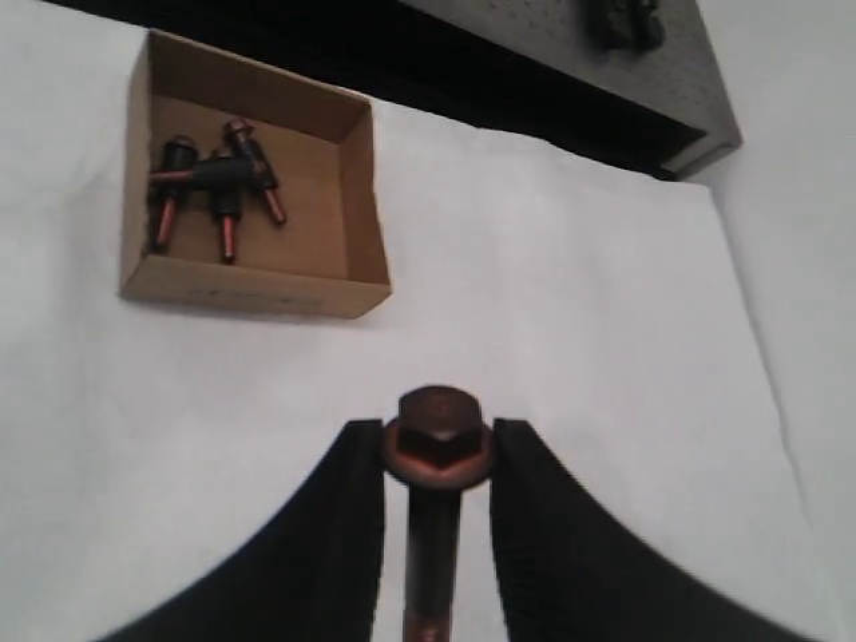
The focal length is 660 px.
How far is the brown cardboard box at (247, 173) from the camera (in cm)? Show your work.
Actual size ≈ 15.2 cm
Endpoints: (126, 165), (372, 183)
Apparent size = sqrt((372 - 126)^2 + (183 - 165)^2) = 247 px
Depth = focal length * actual size / apparent size = 660 * 15.2 / 247 = 40.6 cm
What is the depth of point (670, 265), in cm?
70.4
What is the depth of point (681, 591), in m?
0.068
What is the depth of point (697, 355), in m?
0.675
